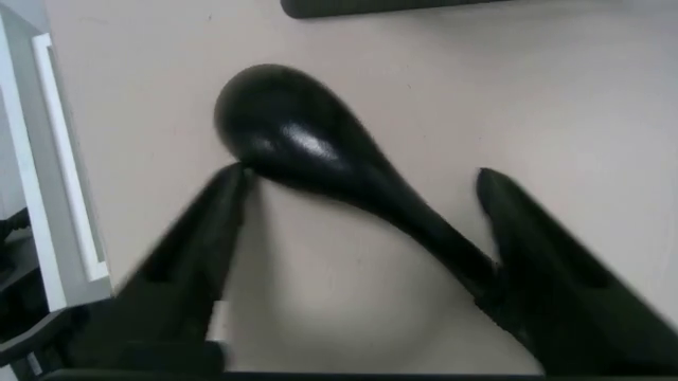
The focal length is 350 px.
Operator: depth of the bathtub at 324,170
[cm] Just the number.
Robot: not in this picture
Operator: Which is farther from the spot the photo was taken from, point 667,139 or point 449,346?
Robot: point 667,139
